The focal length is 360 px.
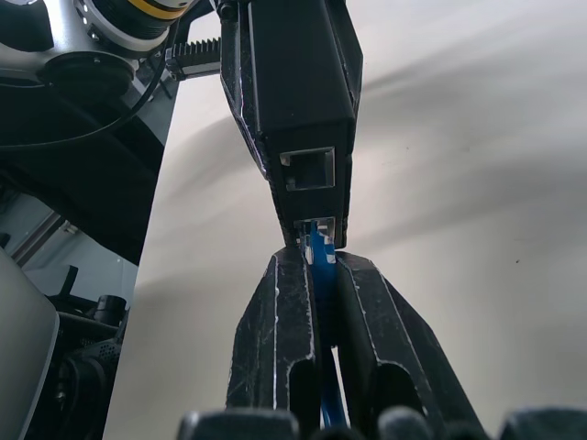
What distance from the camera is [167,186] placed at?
33.2 cm

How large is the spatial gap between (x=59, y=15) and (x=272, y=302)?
26.9 centimetres

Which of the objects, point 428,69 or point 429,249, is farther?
point 428,69

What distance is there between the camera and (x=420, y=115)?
9.96 inches

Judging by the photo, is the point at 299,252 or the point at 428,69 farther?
the point at 428,69

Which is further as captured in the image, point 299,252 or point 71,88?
point 71,88

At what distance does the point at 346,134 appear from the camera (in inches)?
3.03

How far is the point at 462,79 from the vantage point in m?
0.257

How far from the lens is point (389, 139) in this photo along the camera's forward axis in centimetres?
25.1

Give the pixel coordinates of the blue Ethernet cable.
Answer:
[319,252]

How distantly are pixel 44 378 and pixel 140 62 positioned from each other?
9.37 inches

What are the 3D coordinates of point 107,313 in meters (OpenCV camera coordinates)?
(-0.274, 0.141, 0.545)

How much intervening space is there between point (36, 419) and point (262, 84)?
29.8 cm

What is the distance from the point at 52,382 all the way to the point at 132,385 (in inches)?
3.78

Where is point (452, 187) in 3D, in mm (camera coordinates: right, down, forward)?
(95, -19, 209)

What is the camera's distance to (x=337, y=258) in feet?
0.290

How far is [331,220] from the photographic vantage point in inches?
3.81

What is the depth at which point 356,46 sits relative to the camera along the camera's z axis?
0.105m
